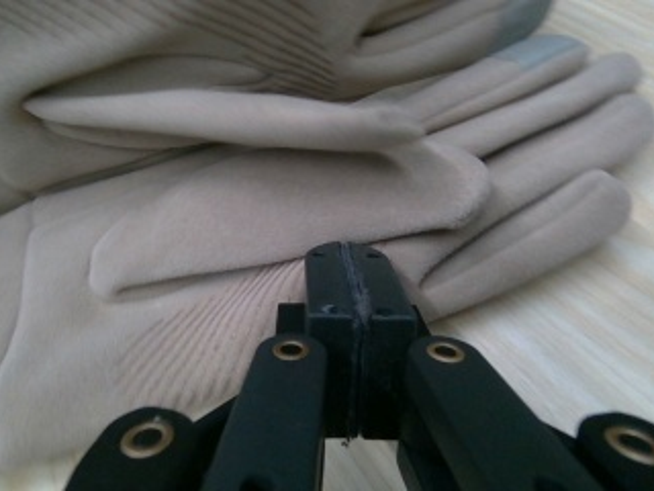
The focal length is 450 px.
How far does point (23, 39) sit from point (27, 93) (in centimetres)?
1.1

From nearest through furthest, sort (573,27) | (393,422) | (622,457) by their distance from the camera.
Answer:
(622,457) < (393,422) < (573,27)

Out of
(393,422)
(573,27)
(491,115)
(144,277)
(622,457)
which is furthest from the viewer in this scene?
(573,27)

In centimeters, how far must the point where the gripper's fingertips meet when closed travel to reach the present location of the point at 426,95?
5.4

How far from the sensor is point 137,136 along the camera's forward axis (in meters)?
0.102

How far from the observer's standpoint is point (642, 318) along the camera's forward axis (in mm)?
111

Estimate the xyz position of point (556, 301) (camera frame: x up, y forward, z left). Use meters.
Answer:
(-0.014, 0.116, -0.058)

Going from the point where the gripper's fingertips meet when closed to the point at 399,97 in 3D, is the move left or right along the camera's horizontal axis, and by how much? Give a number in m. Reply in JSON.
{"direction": "right", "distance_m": 0.019}

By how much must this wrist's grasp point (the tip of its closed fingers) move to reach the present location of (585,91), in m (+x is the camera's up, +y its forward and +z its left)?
(0.045, 0.001, -0.062)

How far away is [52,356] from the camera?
0.295 ft

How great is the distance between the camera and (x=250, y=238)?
0.314ft

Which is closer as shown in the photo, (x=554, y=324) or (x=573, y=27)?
(x=554, y=324)

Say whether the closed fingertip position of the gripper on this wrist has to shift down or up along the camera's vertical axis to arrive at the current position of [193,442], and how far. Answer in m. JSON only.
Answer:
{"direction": "down", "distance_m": 0.017}

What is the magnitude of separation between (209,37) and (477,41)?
7.3 cm

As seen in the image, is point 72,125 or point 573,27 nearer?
point 72,125

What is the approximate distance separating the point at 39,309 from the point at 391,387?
8.1 centimetres

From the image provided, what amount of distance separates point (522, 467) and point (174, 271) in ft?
0.237

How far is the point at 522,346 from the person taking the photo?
11.1 cm

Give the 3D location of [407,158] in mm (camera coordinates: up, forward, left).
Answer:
(19, 99, -17)

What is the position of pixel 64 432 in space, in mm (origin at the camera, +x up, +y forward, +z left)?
(-37, 84, 52)

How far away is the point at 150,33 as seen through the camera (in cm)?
8.6

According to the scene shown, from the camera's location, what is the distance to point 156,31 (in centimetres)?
8.7

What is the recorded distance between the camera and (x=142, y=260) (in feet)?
0.309

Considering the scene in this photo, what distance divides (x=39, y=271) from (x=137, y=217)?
0.030m

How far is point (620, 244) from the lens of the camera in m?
0.121

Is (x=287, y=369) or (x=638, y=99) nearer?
(x=287, y=369)
